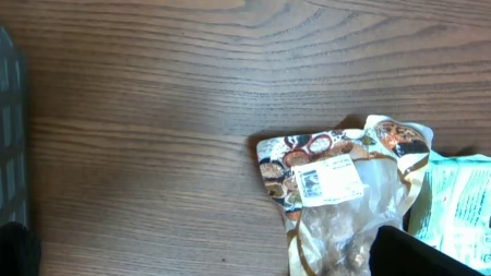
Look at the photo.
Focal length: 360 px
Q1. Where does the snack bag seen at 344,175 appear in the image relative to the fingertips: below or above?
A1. above

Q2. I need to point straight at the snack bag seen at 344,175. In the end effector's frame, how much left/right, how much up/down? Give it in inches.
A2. right by 4.5 and down by 3.9

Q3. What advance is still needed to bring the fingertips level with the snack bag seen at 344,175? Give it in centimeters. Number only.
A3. 16.6

